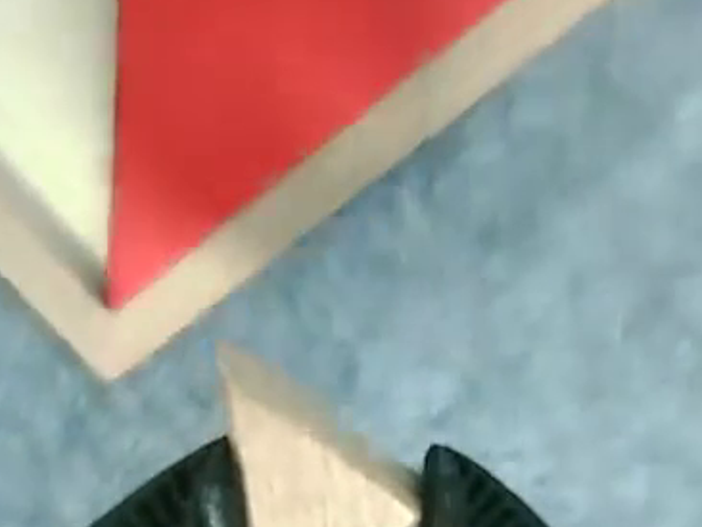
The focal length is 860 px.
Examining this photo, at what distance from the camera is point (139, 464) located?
167 millimetres

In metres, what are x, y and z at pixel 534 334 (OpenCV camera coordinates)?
(0.034, 0.013, 0.163)

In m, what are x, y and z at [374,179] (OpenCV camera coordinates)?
(0.004, -0.015, 0.153)

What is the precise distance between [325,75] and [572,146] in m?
0.046

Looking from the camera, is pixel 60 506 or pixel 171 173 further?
pixel 60 506

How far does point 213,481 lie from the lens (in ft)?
0.376

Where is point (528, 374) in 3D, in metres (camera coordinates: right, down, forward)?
(0.034, 0.021, 0.166)

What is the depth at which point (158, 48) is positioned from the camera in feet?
0.442

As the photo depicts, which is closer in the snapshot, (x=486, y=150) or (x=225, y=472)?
(x=225, y=472)

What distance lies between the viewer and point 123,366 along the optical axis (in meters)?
0.152

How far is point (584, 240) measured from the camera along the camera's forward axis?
0.158 meters

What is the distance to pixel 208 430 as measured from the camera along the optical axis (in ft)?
0.544

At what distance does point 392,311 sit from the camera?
160 mm

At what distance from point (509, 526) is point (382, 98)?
69 millimetres

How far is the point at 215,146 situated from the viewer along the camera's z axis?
140mm

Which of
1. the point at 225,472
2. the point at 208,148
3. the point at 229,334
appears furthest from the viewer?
the point at 229,334

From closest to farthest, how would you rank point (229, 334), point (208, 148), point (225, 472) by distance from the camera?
point (225, 472), point (208, 148), point (229, 334)

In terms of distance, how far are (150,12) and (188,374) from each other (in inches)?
2.59

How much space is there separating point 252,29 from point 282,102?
12 millimetres

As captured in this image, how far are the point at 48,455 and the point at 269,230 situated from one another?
6.5 cm

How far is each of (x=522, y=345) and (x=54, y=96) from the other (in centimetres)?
9.4

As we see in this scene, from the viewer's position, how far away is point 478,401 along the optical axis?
0.547 feet
